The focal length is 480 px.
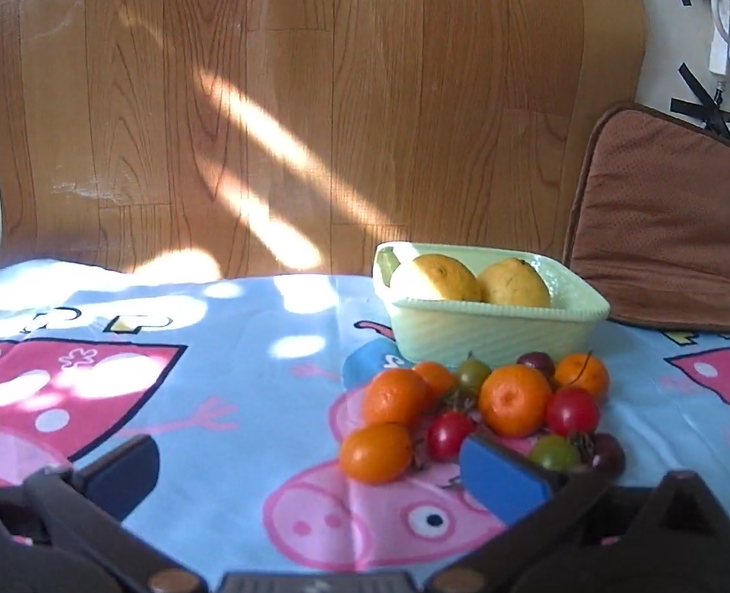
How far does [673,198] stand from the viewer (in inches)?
20.60

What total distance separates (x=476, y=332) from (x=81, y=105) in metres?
0.471

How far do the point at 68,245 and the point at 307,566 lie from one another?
495 millimetres

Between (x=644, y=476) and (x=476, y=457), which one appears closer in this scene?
(x=476, y=457)

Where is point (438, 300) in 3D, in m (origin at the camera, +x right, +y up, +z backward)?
(0.047, -0.002, -0.305)

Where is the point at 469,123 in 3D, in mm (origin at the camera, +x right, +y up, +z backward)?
(114, 185, -486)

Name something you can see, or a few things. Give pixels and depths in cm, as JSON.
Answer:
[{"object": "cartoon cloth", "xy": [111, 387], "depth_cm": 27.7}, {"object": "pale green dish", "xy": [493, 329], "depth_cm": 31.4}]

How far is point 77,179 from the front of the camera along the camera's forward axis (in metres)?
0.474

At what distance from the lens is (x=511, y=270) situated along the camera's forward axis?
366 millimetres

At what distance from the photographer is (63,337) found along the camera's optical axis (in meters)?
0.332

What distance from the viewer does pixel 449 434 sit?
23.5 cm

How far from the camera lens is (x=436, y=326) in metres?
0.318

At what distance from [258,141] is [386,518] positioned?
1.328 feet

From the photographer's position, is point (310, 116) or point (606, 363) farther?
point (310, 116)

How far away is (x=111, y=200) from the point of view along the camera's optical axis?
0.490 metres

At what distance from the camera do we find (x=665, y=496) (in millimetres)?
74

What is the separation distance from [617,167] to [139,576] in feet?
1.950
